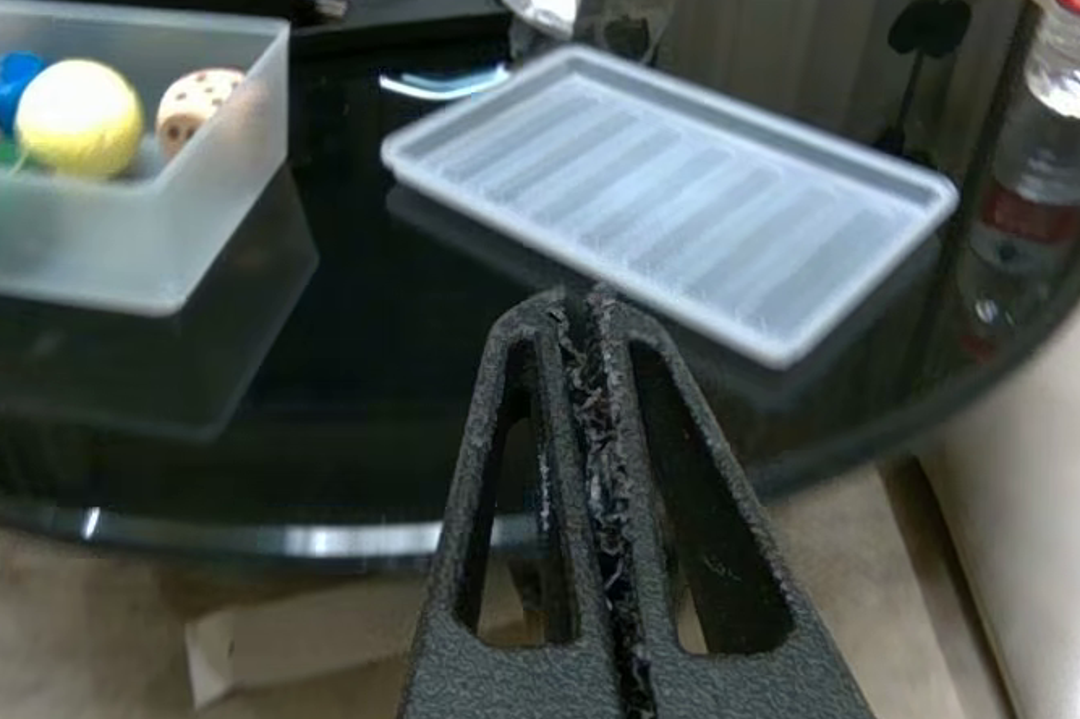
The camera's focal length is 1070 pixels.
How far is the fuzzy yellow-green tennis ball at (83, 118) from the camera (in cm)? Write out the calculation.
Actual size ~ 6.2 cm
Edges: (20, 103), (141, 133)
Size in pixels = sqrt((141 - 20)**2 + (133 - 103)**2) = 125 px
Distance = focal length * actual size / size in pixels = 1070 * 6.2 / 125 = 53.1 cm
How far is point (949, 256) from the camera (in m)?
0.545
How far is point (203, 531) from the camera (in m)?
0.409
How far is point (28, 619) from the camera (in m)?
0.858
